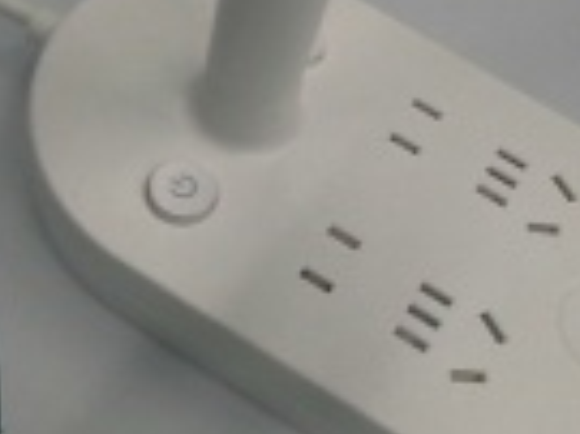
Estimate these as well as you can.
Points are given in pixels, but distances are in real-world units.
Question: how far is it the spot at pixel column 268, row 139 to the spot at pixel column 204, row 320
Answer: 4.5 cm

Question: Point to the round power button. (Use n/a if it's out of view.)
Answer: column 182, row 186

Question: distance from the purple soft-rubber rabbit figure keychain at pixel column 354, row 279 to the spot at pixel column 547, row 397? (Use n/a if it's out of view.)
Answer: n/a

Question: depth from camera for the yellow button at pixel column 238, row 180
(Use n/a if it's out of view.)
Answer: n/a

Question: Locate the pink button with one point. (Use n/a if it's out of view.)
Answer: n/a

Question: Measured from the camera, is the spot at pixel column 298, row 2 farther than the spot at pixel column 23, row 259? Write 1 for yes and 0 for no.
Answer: 0

